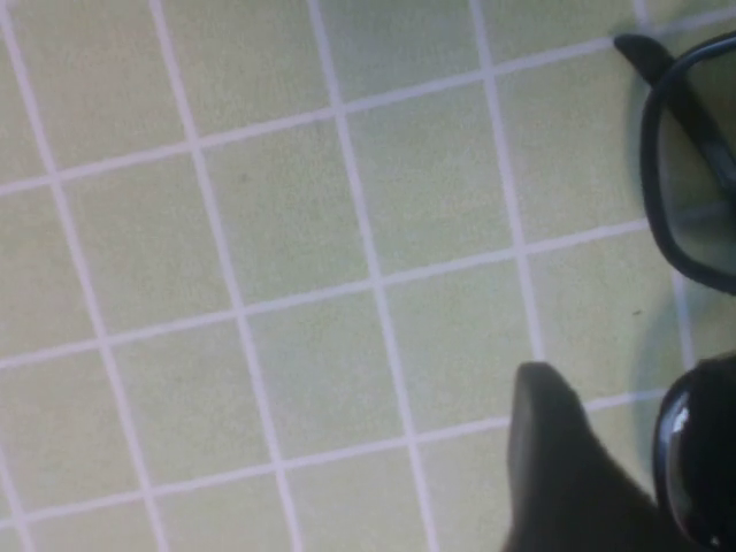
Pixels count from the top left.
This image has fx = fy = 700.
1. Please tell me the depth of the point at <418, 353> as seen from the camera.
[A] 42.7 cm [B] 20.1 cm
B
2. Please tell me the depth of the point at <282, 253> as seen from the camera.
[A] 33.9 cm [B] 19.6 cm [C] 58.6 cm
B
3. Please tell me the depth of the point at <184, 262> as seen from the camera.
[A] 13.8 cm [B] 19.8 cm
B
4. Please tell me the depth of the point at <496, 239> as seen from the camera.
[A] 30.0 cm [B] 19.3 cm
B
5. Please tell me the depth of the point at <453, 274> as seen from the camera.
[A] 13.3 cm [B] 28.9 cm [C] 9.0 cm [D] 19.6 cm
D
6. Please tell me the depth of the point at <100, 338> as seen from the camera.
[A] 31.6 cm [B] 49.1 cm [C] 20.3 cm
C
